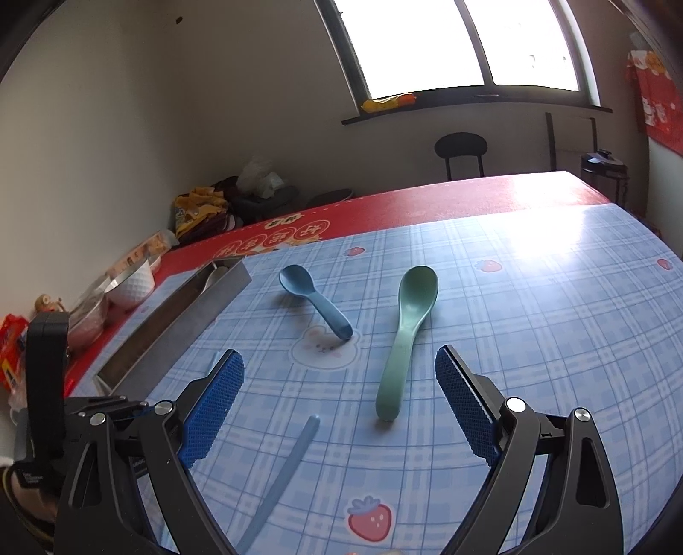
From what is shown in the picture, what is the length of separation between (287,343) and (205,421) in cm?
17.7

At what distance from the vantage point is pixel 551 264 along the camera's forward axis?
0.696ft

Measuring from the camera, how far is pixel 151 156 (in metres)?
0.889

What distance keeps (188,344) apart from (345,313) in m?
0.206

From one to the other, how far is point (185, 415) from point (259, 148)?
1.435 metres

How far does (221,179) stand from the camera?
1354 millimetres

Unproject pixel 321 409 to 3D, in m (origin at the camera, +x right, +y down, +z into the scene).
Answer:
(-0.011, 0.091, 0.177)

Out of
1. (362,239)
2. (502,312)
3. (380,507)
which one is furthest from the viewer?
(362,239)

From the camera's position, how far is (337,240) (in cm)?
41.4

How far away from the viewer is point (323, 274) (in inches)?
13.36

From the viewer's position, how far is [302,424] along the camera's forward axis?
170 mm

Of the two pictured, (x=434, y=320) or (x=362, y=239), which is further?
(x=362, y=239)

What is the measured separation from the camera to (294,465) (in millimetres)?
143

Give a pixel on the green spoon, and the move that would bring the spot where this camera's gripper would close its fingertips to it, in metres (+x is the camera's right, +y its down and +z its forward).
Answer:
(406, 333), offset (0.050, 0.000, 0.060)

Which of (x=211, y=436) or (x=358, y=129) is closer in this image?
(x=211, y=436)

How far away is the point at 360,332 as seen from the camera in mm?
233

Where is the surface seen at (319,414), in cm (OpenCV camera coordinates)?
(-1.2, 9.4, 17.3)

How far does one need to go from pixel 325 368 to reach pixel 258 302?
158mm
